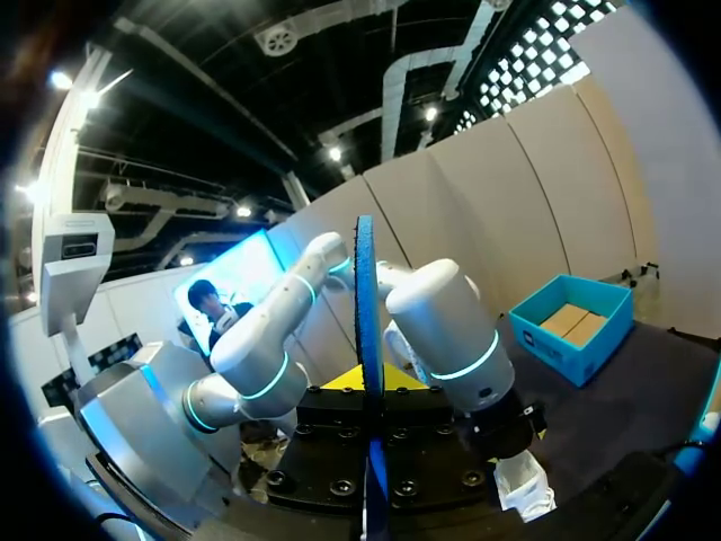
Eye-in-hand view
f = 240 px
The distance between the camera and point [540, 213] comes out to one hundred seventy-one centimetres.
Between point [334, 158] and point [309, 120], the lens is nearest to point [309, 120].
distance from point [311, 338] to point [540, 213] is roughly two hundred forty-four centimetres
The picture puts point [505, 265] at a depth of one hundred ninety-three centimetres.
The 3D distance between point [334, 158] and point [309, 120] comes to one hundred thirty-nine centimetres.
